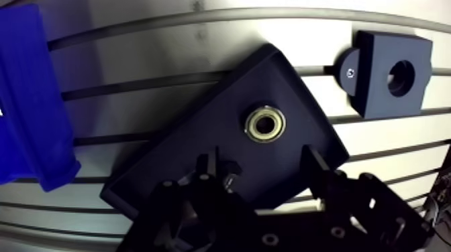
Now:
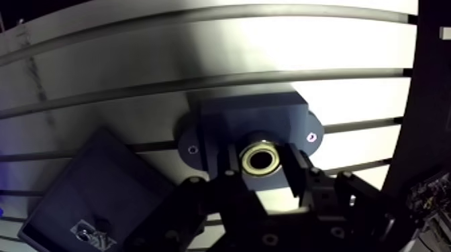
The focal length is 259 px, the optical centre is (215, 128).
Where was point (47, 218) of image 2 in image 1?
[146, 169]
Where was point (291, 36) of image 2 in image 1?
out of view
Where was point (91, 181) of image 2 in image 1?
[234, 110]
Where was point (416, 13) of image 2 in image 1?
out of view
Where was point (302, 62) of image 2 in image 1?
[419, 13]
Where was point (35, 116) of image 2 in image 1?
[178, 29]
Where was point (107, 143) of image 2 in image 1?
[281, 57]
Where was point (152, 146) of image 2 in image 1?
[307, 72]
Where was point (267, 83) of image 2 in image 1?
[399, 25]
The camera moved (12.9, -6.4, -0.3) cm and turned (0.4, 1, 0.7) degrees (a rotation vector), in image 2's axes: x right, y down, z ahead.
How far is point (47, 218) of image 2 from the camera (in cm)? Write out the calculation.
Match in image 1: (146, 169)
Lens distortion: too large to triangulate
Depth by eye: about 24.4 cm
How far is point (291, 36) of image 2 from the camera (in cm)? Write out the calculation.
Match in image 1: out of view, so can't triangulate
Depth by eye: about 17.0 cm
